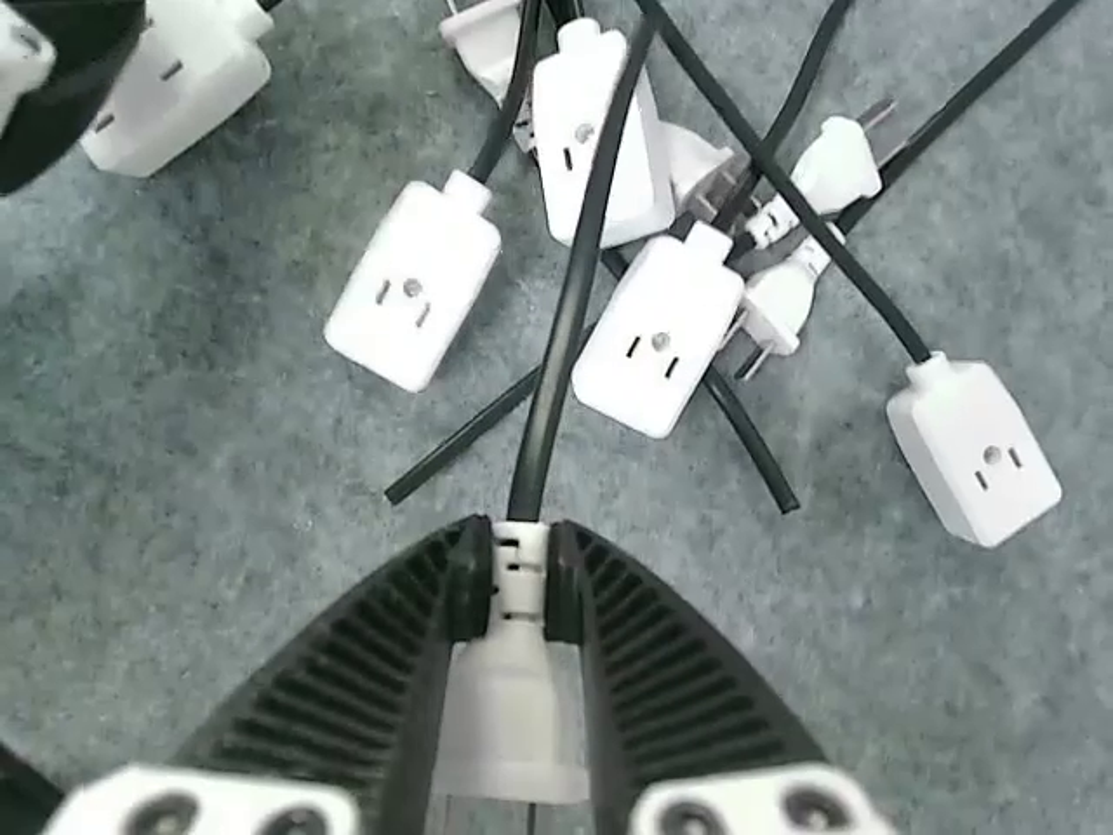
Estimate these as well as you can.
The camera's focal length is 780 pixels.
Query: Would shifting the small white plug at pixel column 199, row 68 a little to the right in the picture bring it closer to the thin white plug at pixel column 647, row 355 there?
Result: yes
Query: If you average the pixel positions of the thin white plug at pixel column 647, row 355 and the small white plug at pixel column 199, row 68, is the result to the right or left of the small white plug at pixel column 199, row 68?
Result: right
